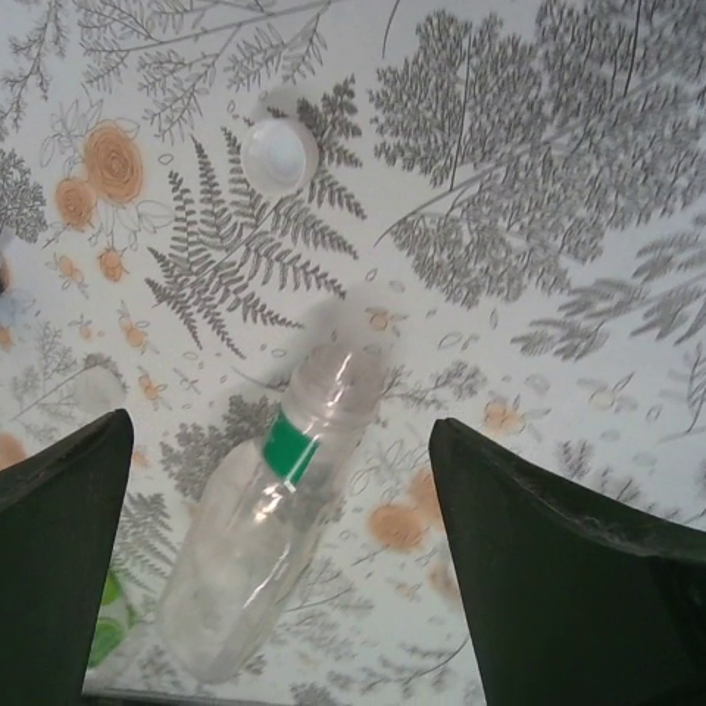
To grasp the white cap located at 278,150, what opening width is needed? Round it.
0.03 meters or so.
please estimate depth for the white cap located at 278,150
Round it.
The depth is 0.24 meters.
